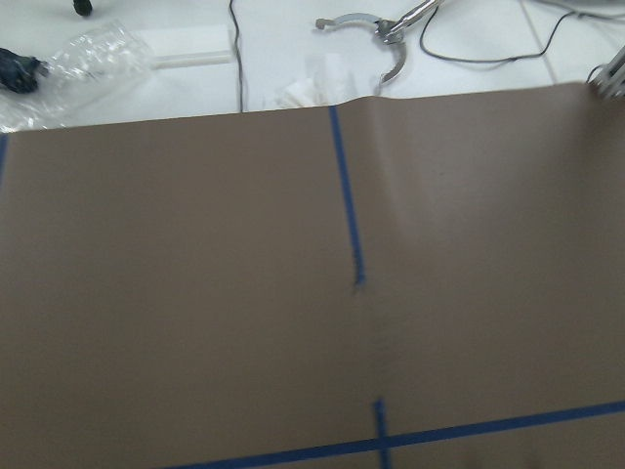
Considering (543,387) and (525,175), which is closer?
(543,387)

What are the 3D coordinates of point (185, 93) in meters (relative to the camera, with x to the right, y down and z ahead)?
(-0.198, -0.223, 0.703)

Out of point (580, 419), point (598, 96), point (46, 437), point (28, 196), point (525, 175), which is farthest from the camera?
point (598, 96)

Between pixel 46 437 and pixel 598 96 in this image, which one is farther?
pixel 598 96

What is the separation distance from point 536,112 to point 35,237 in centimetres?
63.5

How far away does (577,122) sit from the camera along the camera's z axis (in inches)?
24.11

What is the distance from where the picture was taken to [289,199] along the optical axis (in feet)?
1.735

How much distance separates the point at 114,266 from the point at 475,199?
41.9cm

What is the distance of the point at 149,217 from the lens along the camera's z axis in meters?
0.504

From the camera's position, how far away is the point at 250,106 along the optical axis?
27.82 inches

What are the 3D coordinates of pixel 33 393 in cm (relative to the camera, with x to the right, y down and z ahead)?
(-26.2, 14.6, 42.4)

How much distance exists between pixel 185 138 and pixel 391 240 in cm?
27.5

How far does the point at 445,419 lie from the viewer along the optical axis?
0.449m

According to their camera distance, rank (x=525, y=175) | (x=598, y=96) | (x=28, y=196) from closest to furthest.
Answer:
1. (x=28, y=196)
2. (x=525, y=175)
3. (x=598, y=96)

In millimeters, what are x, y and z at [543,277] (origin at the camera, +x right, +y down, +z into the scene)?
(264, 47, 519)

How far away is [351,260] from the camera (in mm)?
506

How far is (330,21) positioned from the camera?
2.577ft

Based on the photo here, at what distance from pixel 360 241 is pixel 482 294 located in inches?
5.78

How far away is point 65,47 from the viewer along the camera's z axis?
2.280 feet

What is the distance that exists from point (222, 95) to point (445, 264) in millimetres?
432

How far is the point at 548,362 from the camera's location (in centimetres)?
48.1

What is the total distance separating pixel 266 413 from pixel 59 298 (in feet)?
0.786

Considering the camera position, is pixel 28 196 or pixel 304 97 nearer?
pixel 28 196
